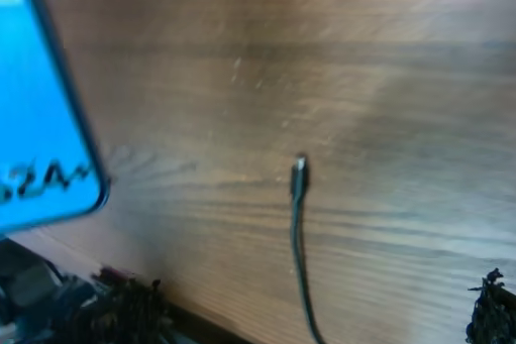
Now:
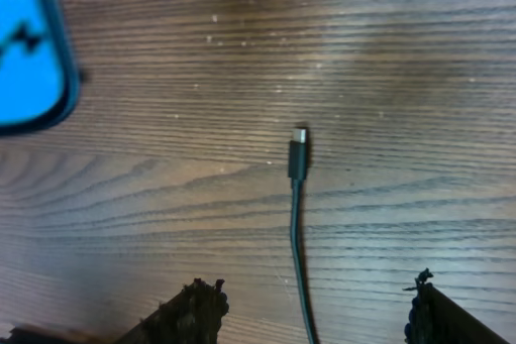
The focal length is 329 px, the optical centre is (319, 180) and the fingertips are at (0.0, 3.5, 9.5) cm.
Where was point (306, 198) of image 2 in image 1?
[305, 211]
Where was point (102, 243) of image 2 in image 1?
[159, 219]
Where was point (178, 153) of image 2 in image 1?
[211, 161]
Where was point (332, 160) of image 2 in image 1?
[327, 185]
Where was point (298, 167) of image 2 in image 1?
[296, 188]
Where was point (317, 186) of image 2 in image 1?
[314, 202]
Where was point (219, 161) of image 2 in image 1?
[241, 172]
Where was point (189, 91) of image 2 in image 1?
[218, 116]
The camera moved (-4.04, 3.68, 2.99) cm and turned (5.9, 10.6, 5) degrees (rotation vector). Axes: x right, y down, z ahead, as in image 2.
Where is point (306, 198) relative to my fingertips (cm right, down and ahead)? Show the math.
In image 1: (305, 211)
Lens distortion: small
With the camera's turn undone = (305, 211) rotated by (-5.9, -10.6, -5) degrees = (247, 251)
Shift in x = 247 - 306 = -59 px
Pixels from centre = 247 - 319 = -72 px
Depth = (focal length * move right - pixels from centre * move ahead) / shift = (329 * (-4.04) - (-72) * 2.99) / (-59) = (-1329.16 - (-215.28)) / (-59) = -1113.88 / (-59) = 18.9 cm
Right of the camera = (x - centre x) * depth / focal length = (306 - 319) * 18.9 / 329 = -0.7 cm
Down from the camera = (y - centre y) * depth / focal length = (198 - 180) * 18.9 / 329 = 1.0 cm
From the fingertips = (right, down, depth) - fingertips = (-0.7, 1.0, 18.9) - (0.0, 3.5, 9.5) = (-0.7, -2.5, 9.4) cm
Between the fingers? no
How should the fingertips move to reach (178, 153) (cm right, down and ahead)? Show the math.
In image 1: (211, 161)
Lens distortion: small
With the camera's turn undone = (211, 161) rotated by (-5.9, -10.6, -5) degrees = (138, 208)
Shift in y = 208 - 153 = 55 px
Pixels from centre = 208 - 180 = 28 px
Depth = (focal length * move down - pixels from centre * move ahead) / shift = (329 * 3.68 - 28 * 2.99) / 55 = (1210.72 - 83.72) / 55 = 1127 / 55 = 20.5 cm
Right of the camera = (x - centre x) * depth / focal length = (178 - 319) * 20.5 / 329 = -8.8 cm
Down from the camera = (y - centre y) * depth / focal length = (153 - 180) * 20.5 / 329 = -1.7 cm
From the fingertips = (right, down, depth) - fingertips = (-8.8, -1.7, 20.5) - (0.0, 3.5, 9.5) = (-8.8, -5.2, 11.0) cm
Between the fingers? no
